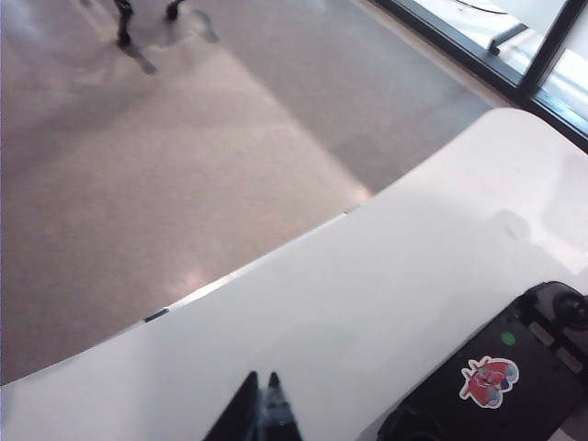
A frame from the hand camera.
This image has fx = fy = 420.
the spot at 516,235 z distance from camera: 0.410 meters.
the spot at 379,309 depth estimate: 0.362 meters.
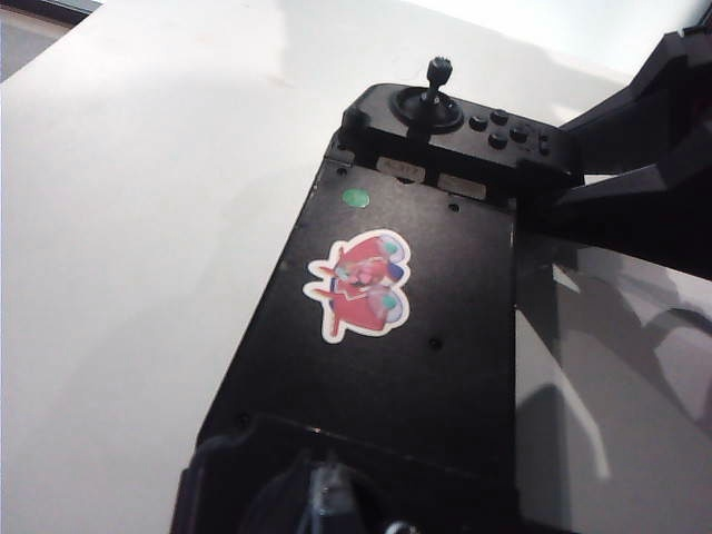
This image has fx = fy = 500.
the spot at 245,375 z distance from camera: 0.132 meters.
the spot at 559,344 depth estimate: 0.200 meters.
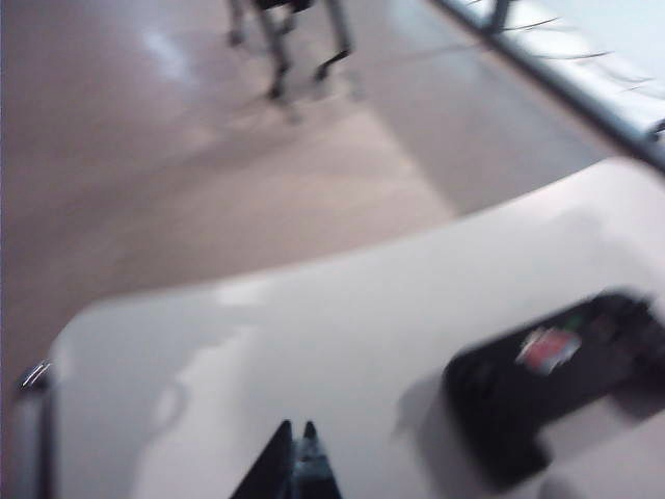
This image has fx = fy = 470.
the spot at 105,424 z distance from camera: 0.402 meters.
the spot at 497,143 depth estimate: 1.713 meters.
